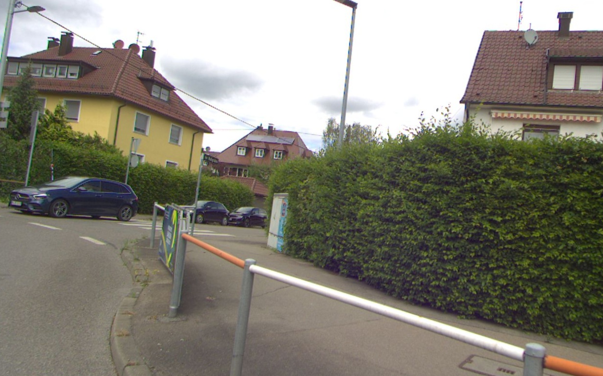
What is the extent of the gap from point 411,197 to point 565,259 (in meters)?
2.35

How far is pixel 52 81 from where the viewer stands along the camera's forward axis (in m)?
36.5

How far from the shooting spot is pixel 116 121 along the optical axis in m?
34.0

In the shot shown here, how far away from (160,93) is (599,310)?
121 ft

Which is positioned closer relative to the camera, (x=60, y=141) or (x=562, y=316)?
(x=562, y=316)

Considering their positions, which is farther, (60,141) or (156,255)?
(60,141)

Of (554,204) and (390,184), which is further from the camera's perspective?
(390,184)

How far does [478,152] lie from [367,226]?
7.54 feet

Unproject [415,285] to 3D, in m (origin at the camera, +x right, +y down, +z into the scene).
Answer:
(1.74, 1.42, 7.12)

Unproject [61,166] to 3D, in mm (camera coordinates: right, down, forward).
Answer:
(-10801, -913, 23548)

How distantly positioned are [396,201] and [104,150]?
24967mm

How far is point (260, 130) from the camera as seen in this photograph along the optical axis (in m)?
67.7

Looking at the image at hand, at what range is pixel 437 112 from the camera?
7.21 m

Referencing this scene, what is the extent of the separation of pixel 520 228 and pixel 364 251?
2.96 m

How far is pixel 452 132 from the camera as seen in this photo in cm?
701

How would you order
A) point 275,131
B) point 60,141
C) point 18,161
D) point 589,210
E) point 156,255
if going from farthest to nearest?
point 275,131, point 60,141, point 18,161, point 156,255, point 589,210

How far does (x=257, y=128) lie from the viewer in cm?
6782

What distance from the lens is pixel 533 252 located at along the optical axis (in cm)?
608

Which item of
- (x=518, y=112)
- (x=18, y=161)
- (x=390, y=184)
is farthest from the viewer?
(x=18, y=161)

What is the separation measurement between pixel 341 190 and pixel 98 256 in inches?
192

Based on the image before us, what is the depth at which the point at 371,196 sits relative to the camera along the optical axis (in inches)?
321

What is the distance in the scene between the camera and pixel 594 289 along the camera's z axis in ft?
18.7

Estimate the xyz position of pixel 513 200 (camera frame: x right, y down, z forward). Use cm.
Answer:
(290, 17, 625)
